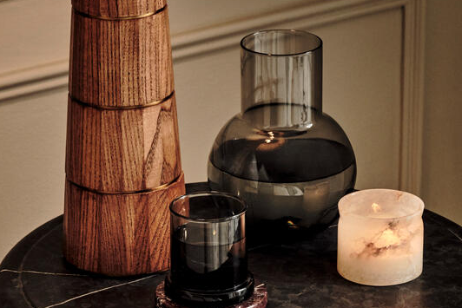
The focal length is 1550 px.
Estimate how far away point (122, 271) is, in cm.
144.7
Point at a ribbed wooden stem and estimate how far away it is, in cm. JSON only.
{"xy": [120, 88], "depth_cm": 138.9}
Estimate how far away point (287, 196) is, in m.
1.474
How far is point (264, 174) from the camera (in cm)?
148.5
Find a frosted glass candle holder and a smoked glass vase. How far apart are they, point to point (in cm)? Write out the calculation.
Frosted glass candle holder: pixel (380, 237), depth ≈ 140.3 cm
Smoked glass vase: pixel (283, 140), depth ≈ 149.6 cm
Gap in the image plane ≈ 11.8 cm
Depth gap = 149.6 - 140.3 = 9.3 cm
Straight-line distance = √(gap in the image plane² + depth gap²) = √(11.8² + 9.3²) = 15.0 cm
